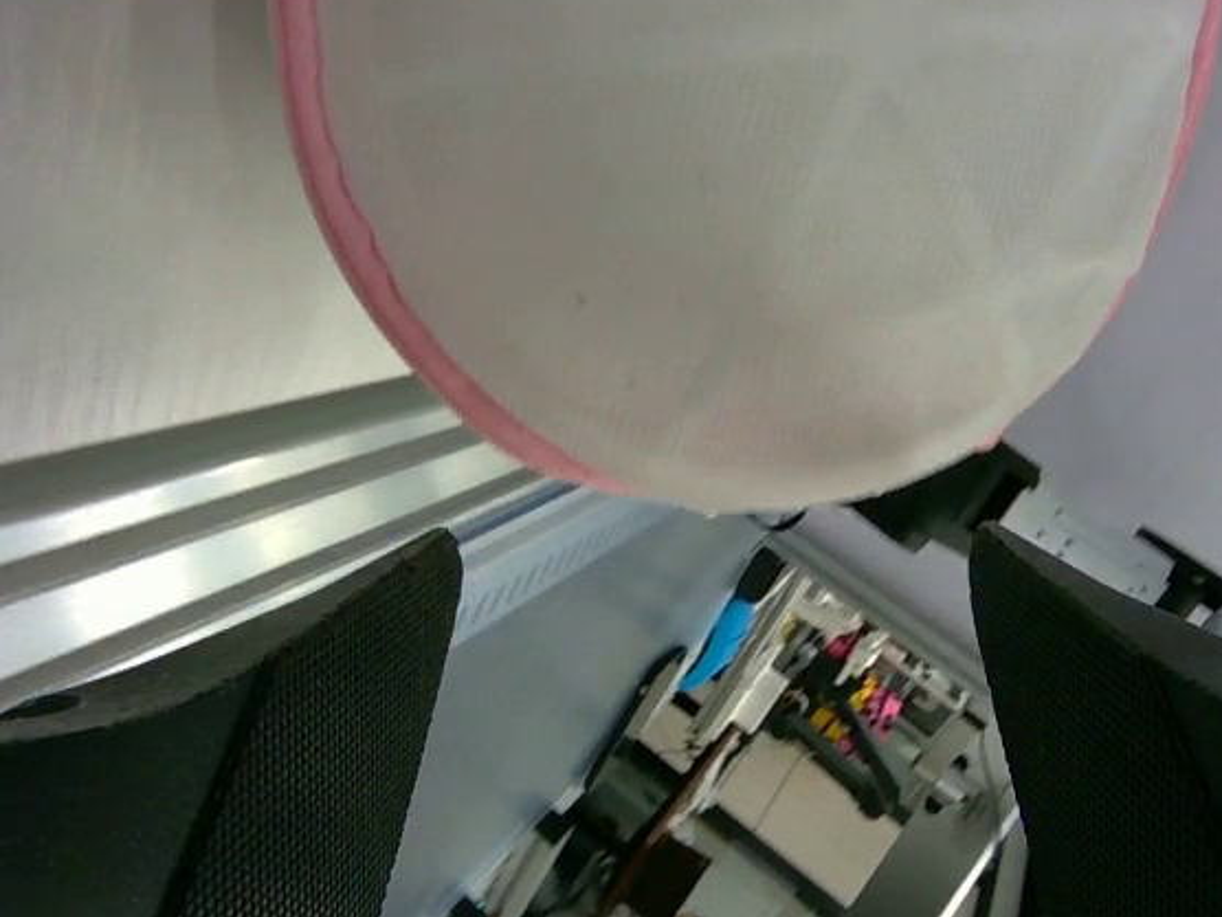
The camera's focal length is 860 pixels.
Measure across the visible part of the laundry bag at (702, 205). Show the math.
Real span ≈ 14.9 cm
Endpoints: (313, 205), (1161, 205)
Span in pixels = 1161 − 313 = 848 px
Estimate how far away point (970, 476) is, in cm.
46.5
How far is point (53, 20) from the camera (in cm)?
10.0
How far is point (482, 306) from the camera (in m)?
0.130
